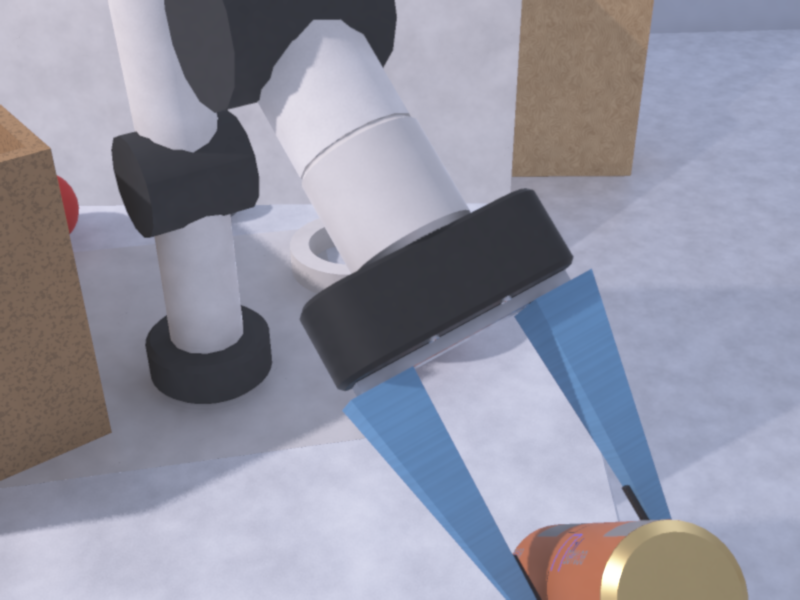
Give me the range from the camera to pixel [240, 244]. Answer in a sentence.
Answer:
Measured from the camera, pixel [240, 244] is 938 mm away.
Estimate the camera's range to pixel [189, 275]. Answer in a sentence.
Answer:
The distance between the camera and pixel [189, 275] comes out to 700 mm.
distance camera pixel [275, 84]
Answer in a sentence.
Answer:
The range from the camera to pixel [275, 84] is 413 mm.
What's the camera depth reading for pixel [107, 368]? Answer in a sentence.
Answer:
The estimated depth of pixel [107, 368] from the camera is 780 mm.
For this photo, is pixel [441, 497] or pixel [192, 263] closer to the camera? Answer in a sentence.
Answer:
Comparing pixel [441, 497] with pixel [192, 263], the nearer to the camera is pixel [441, 497].
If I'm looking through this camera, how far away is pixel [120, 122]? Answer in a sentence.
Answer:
Pixel [120, 122] sits 1327 mm from the camera.
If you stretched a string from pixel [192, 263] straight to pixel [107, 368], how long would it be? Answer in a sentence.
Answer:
The real-world distance between pixel [192, 263] and pixel [107, 368] is approximately 143 mm.
